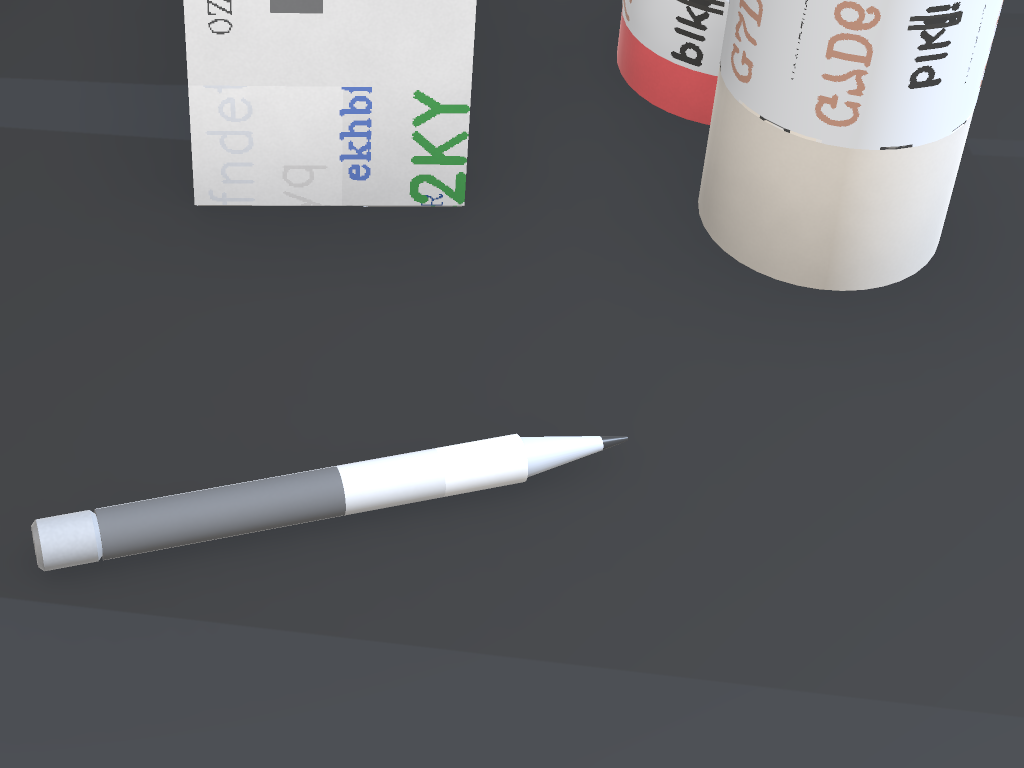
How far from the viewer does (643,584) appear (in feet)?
1.22

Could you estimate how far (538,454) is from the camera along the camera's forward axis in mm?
388

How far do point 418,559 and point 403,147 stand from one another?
4.67 inches

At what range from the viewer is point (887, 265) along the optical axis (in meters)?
0.45

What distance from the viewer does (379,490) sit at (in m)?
0.38

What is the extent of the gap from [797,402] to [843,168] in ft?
0.18

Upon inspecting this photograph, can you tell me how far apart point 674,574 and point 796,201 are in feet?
0.34

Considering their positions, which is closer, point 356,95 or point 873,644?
point 873,644

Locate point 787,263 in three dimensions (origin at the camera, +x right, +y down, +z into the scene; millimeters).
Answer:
(65, -28, 446)

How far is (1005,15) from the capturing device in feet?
1.81

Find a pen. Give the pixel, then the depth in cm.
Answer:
[301, 497], 37.3 cm

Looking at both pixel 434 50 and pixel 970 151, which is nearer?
pixel 434 50

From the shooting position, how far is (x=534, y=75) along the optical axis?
51.2 centimetres

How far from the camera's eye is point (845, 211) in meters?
0.43

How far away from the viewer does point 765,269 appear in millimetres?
450

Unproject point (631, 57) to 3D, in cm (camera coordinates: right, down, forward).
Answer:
(3.2, -8.7, 50.6)

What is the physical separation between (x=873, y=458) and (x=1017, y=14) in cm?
20.6

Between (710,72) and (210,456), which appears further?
(710,72)
